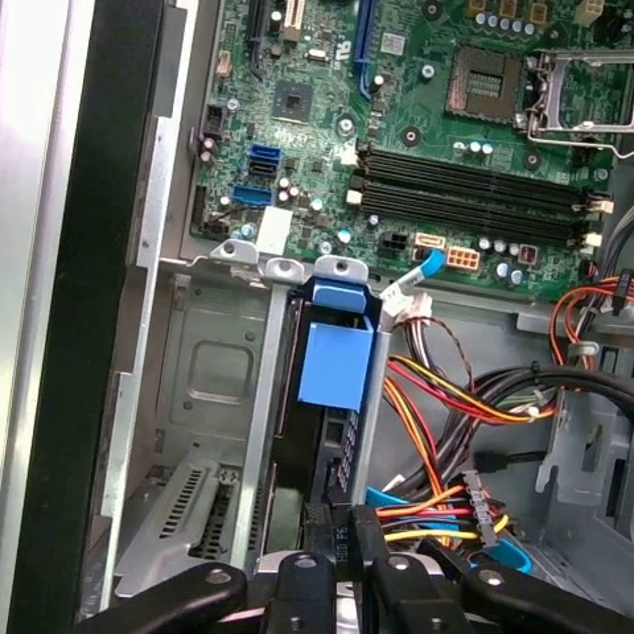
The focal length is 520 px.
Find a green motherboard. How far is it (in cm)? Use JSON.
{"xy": [420, 112], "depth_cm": 30.5}
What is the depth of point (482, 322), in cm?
32.5
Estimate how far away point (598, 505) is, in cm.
27.9
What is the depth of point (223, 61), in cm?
29.5
